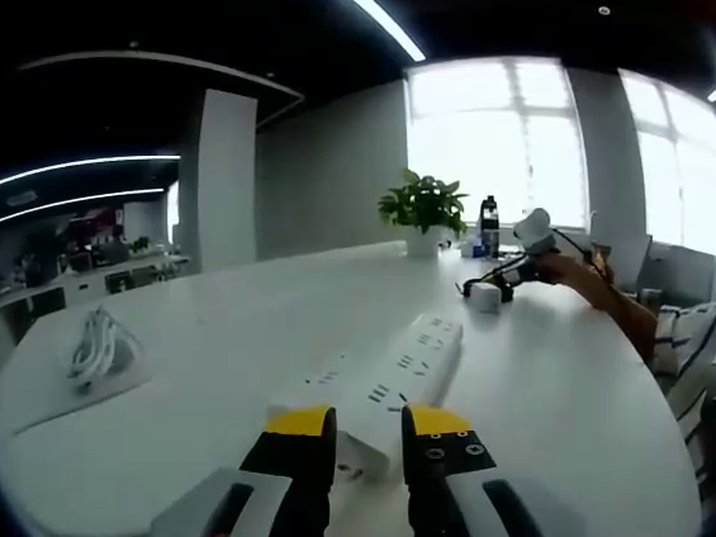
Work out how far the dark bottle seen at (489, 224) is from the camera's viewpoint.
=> 90.3 cm
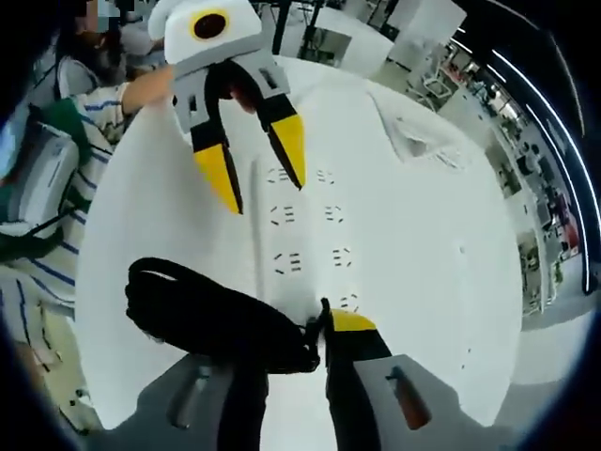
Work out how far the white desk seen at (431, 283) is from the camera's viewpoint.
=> 24.2 cm
